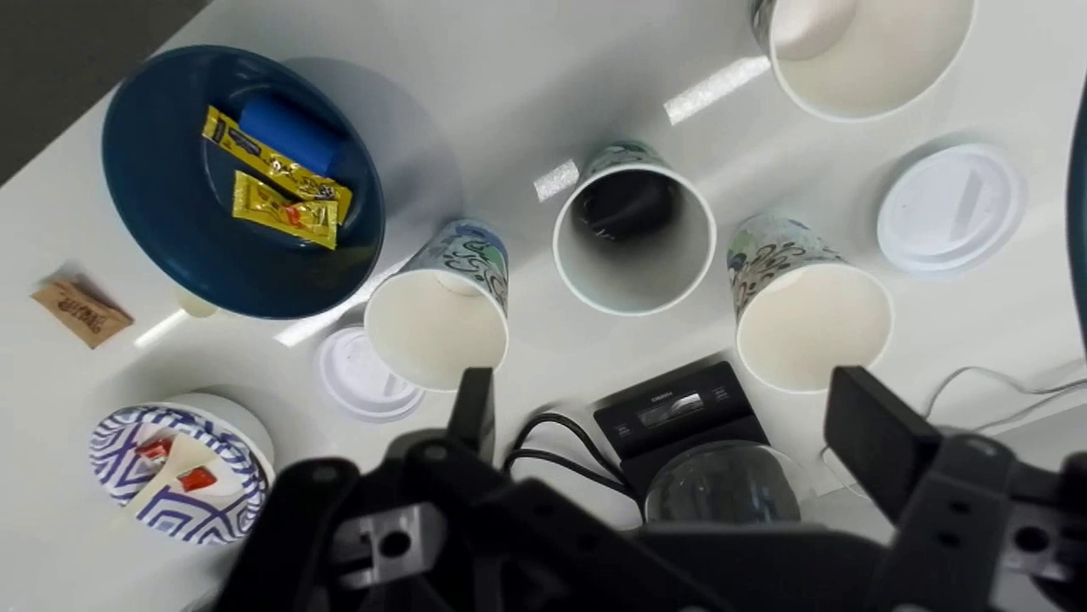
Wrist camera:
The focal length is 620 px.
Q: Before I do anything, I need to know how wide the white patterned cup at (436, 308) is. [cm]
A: 10.3cm
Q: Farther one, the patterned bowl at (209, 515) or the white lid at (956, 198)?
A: The patterned bowl
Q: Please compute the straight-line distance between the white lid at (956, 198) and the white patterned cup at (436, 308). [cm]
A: 36.0cm
